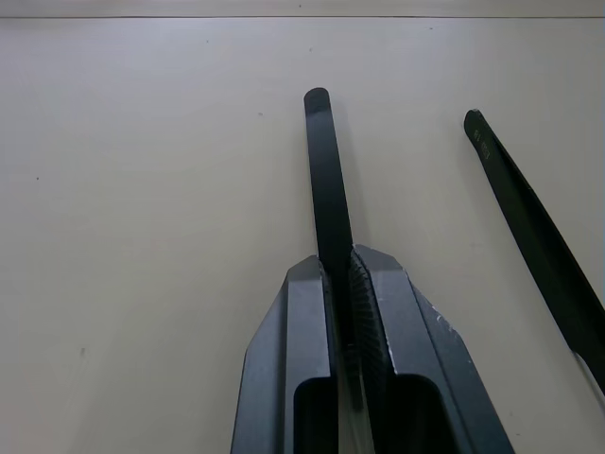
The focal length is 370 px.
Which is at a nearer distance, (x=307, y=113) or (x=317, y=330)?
(x=317, y=330)

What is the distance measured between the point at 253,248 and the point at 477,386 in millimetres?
80

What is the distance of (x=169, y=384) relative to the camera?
0.098 meters

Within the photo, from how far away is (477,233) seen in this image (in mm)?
124

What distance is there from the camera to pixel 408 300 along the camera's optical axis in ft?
0.230

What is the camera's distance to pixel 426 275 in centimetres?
11.5

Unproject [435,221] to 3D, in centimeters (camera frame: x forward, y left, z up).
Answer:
(12.8, -4.5, 0.1)

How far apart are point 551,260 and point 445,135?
67 mm

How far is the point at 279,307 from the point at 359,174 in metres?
0.082

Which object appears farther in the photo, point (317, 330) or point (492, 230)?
point (492, 230)

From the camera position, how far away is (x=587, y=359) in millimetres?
94

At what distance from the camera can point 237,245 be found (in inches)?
4.84

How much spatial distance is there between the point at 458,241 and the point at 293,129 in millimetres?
78

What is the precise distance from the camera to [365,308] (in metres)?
0.074

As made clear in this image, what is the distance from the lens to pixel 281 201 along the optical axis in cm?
13.2

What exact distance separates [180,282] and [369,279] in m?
0.066

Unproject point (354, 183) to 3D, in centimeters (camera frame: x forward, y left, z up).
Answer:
(13.8, -1.9, 1.5)

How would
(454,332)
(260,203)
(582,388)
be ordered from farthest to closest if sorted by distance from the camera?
(260,203), (582,388), (454,332)

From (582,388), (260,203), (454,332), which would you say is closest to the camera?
(454,332)

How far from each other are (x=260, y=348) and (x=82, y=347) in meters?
0.071

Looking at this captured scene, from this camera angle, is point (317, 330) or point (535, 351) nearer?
point (317, 330)

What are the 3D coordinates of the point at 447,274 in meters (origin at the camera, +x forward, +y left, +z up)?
(0.115, -0.045, -0.015)

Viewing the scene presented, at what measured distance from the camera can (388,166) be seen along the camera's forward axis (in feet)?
0.471
